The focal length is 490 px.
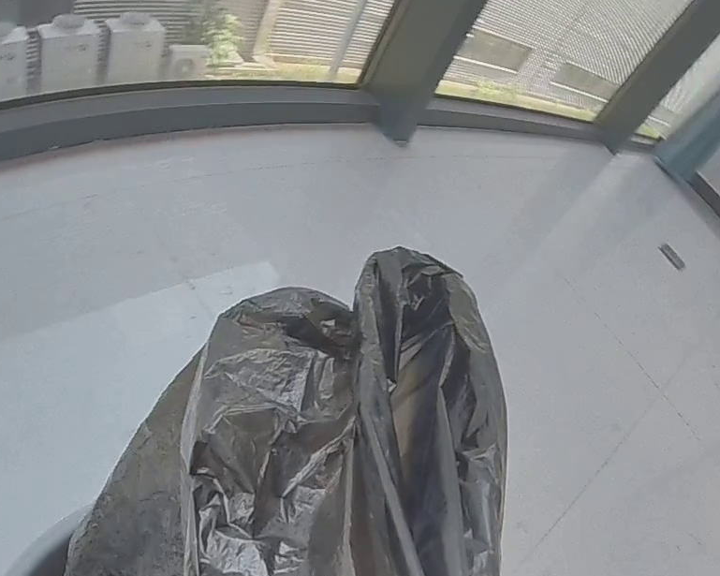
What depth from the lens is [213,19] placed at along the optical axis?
884 mm

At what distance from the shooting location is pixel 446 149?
132.1cm

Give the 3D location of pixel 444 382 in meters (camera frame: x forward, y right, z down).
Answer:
(0.112, 0.020, 0.022)

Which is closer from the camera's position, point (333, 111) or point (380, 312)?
point (380, 312)

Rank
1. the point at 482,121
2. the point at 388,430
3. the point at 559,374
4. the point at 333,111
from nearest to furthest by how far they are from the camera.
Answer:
the point at 388,430, the point at 559,374, the point at 333,111, the point at 482,121

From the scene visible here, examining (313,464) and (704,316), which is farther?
(704,316)

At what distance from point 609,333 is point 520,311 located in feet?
0.89

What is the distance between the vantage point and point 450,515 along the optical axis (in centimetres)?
8.0

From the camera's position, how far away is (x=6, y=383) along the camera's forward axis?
0.49m

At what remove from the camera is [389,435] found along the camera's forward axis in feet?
0.34

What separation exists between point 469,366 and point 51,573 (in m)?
0.21

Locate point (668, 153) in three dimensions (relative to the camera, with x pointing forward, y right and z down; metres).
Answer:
(2.465, 1.673, -0.852)

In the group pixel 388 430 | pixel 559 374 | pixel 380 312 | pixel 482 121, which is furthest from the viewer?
pixel 482 121

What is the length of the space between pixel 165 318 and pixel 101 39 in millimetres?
514

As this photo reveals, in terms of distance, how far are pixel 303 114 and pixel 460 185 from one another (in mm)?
400

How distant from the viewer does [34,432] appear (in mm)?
461

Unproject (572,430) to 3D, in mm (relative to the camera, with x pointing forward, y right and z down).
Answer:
(754, 362, 232)

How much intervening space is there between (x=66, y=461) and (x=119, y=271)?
0.920ft

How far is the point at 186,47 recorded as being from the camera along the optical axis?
34.97 inches

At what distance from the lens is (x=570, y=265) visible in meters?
1.16

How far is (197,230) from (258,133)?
345mm

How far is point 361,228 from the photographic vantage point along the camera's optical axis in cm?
91.6

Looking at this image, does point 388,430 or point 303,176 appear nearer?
point 388,430
